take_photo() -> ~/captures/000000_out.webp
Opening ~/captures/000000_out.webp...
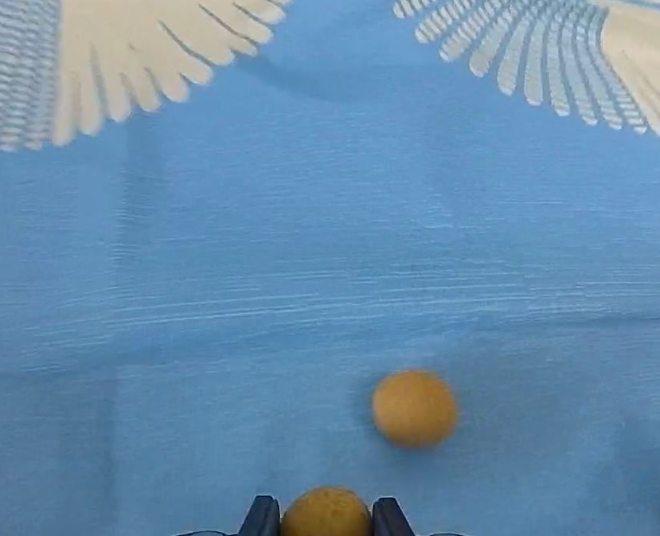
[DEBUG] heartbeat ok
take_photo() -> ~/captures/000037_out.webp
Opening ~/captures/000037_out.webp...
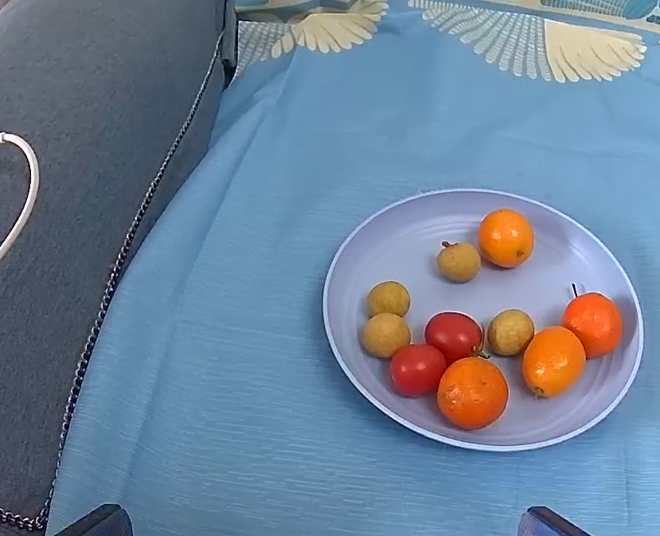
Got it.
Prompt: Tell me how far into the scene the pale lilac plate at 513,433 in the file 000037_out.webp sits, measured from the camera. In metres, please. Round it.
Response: 0.30 m

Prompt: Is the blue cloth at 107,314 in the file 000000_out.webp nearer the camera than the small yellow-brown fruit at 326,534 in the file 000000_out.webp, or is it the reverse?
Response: the small yellow-brown fruit

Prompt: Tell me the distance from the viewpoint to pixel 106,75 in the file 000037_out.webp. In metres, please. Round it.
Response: 0.39 m

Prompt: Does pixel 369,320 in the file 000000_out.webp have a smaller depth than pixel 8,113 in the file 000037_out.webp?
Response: yes

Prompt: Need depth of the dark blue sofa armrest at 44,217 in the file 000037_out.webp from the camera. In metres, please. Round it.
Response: 0.30 m

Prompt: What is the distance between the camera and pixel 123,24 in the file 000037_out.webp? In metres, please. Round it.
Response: 0.43 m

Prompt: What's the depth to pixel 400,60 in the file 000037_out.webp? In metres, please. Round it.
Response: 0.56 m

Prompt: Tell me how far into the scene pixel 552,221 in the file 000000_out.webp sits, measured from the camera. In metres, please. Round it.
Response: 0.24 m

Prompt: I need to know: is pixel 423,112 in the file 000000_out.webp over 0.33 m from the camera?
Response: no

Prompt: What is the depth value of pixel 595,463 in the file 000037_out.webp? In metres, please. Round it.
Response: 0.29 m

